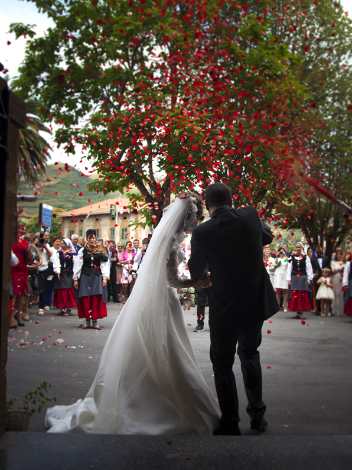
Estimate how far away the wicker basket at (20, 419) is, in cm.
370.1
